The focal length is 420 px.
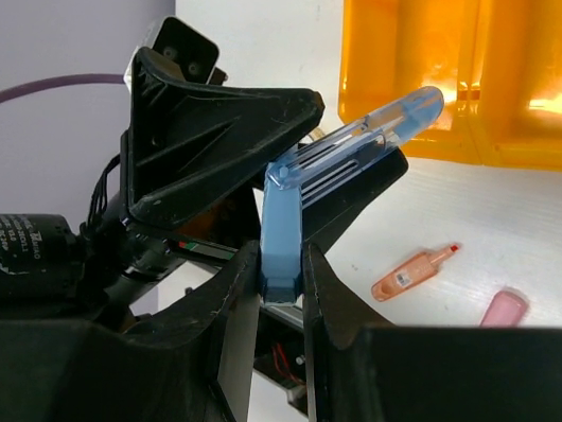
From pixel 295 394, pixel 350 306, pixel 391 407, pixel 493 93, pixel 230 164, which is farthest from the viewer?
pixel 295 394

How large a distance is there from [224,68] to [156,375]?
0.608 metres

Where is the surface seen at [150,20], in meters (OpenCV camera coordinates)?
(-0.221, -0.322, 0.698)

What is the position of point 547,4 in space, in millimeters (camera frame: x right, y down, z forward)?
(213, -165, 316)

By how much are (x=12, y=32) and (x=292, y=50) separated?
39.0 cm

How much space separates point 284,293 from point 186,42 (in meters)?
0.190

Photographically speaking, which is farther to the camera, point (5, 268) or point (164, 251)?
point (164, 251)

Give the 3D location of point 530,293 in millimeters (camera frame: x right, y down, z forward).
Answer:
(221, 73, 359)

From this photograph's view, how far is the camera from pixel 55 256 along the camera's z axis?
21.0cm

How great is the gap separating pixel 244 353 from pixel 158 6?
29.26 inches

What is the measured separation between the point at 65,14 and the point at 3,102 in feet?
0.514

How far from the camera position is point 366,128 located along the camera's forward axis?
16.9cm

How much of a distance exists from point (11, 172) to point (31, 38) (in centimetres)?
19.2

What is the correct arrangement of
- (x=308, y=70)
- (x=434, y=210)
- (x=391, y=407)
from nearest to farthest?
(x=391, y=407), (x=434, y=210), (x=308, y=70)

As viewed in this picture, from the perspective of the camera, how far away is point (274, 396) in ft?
2.084

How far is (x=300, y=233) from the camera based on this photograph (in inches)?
5.44

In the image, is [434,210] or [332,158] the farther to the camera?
[434,210]

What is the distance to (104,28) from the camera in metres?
0.653

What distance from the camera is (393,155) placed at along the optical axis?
0.582 ft

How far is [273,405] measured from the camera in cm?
64.1

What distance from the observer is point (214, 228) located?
0.201m

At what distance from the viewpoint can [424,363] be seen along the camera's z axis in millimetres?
32

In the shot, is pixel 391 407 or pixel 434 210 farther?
pixel 434 210
